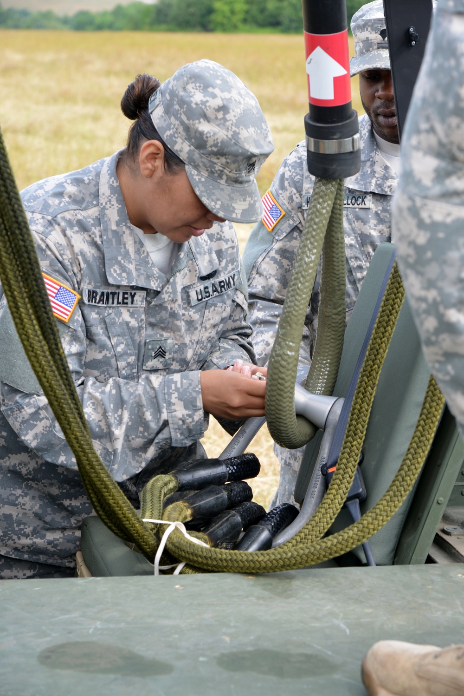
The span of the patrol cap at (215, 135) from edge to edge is 15.2 cm.
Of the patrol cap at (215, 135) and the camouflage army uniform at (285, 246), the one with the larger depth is the camouflage army uniform.
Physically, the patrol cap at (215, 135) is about 26.8 cm in length.
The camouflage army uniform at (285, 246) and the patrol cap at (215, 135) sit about 60.5 cm from each other.
